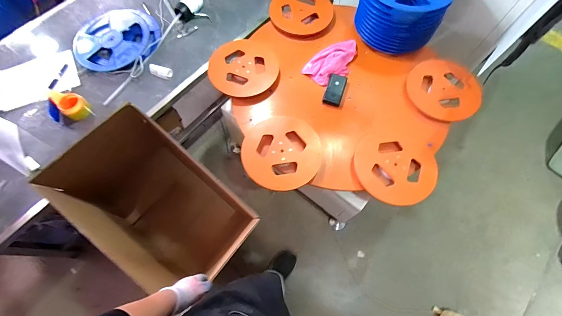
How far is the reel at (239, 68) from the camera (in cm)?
108.6
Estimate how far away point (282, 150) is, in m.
0.94
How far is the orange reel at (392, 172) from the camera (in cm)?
93.6
